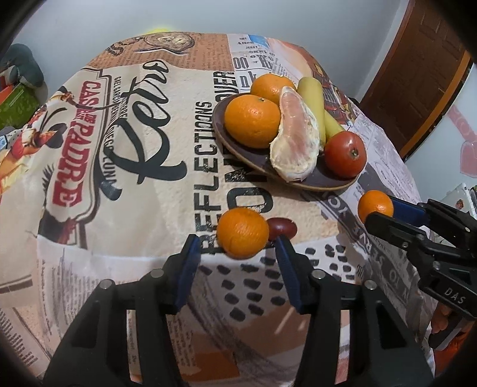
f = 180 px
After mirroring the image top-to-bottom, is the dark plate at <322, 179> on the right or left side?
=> right
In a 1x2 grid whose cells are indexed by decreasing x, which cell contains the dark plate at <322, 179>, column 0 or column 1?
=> column 0
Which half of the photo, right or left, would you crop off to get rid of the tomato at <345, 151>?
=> right
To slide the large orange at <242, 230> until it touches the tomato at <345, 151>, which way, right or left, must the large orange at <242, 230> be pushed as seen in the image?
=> right
